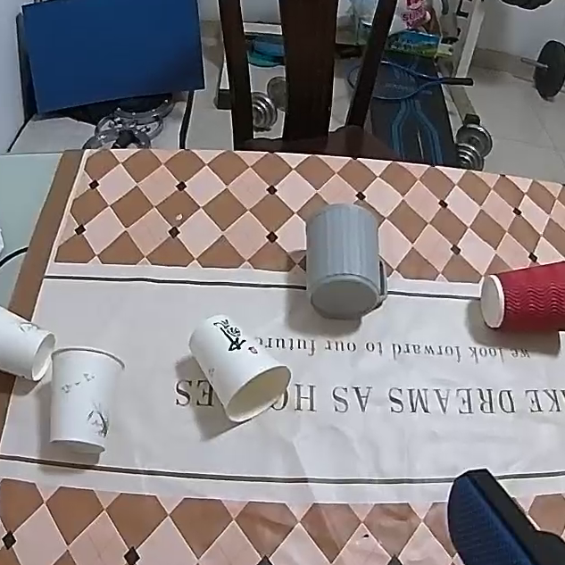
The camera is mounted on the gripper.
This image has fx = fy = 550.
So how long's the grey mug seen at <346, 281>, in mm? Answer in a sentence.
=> At its longest, the grey mug seen at <346, 281> measures roughly 126mm.
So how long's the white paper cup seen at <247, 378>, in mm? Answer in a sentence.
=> At its longest, the white paper cup seen at <247, 378> measures roughly 105mm.
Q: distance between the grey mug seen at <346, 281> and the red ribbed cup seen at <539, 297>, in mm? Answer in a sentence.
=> A string stretched from the grey mug seen at <346, 281> to the red ribbed cup seen at <539, 297> would measure 228mm.
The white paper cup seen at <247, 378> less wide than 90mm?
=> Yep
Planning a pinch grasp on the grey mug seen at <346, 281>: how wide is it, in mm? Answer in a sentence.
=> A grasp on the grey mug seen at <346, 281> requires a jaw opening of about 80mm.
